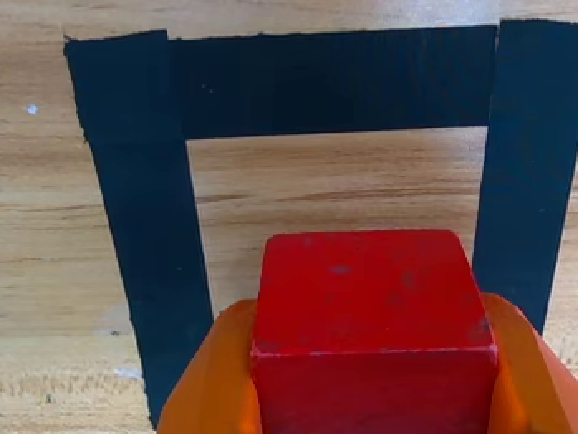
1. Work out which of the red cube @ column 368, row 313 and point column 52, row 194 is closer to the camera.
red cube @ column 368, row 313
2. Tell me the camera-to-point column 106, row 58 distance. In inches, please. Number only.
5.2
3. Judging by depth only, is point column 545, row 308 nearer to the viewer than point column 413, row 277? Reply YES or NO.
NO.
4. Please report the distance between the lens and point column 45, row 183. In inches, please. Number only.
5.6
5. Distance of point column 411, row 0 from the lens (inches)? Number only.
4.9
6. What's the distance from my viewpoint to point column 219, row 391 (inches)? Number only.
4.1
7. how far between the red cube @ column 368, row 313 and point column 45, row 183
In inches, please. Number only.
3.0
